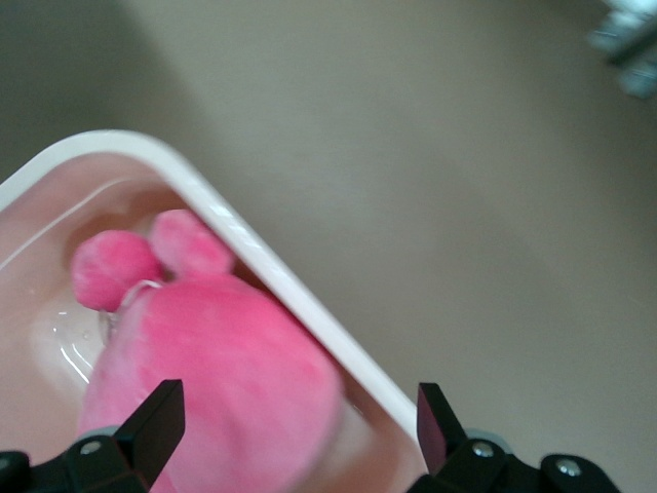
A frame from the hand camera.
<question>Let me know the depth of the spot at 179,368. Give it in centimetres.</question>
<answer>That's 22.2 cm.</answer>
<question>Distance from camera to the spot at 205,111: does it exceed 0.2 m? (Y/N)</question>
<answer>Y</answer>
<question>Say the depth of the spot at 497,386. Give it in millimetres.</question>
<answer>Looks like 387 mm.</answer>
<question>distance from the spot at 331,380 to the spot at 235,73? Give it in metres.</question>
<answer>That's roughly 0.308 m.</answer>
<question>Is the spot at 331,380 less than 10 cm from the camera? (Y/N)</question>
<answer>N</answer>
